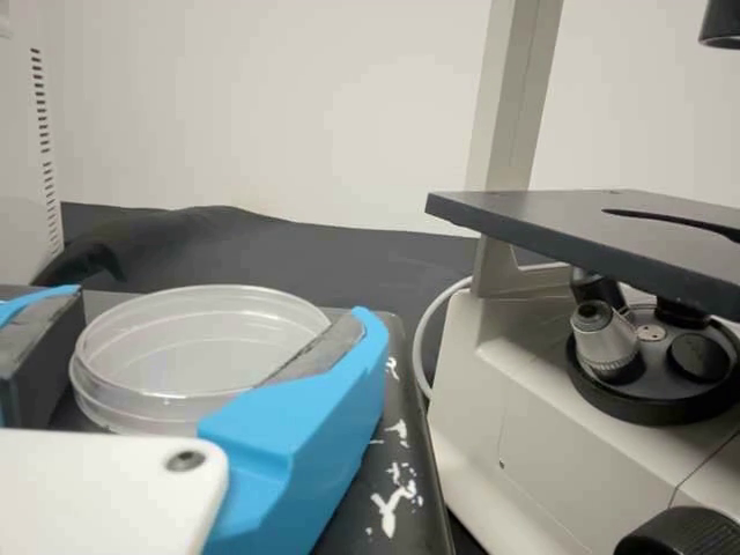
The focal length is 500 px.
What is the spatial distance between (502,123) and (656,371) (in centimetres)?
16.0

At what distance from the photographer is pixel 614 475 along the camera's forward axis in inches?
8.15

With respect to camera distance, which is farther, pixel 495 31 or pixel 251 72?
pixel 251 72

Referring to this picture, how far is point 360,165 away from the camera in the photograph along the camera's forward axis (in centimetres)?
82.2

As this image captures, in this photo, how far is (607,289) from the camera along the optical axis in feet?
0.742

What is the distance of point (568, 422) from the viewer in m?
0.226

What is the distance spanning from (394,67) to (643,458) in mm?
683

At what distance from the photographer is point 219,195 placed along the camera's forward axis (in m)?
0.881

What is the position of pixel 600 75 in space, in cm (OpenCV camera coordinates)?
(33.7, -29.1, 72.9)

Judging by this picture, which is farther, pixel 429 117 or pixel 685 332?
pixel 429 117

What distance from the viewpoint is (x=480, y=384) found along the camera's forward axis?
0.279 m

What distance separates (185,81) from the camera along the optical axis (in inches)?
32.84

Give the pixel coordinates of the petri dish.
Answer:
[190, 346]

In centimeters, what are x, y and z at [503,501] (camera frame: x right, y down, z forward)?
(7.1, 11.5, 26.2)

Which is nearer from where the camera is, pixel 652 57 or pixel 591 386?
pixel 591 386

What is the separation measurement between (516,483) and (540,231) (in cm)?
13.5

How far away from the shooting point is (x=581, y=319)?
20.9 cm

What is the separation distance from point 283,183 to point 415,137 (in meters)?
0.234
